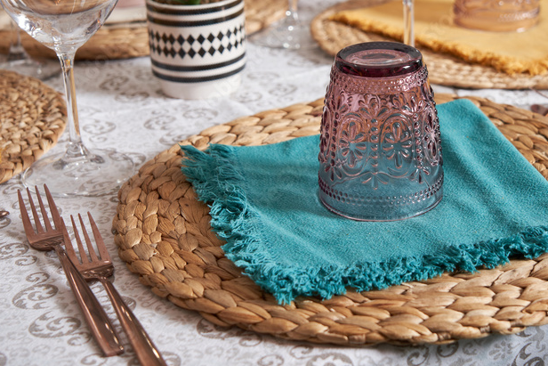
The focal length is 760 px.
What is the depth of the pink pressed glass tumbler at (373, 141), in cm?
56.0
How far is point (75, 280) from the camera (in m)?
0.529
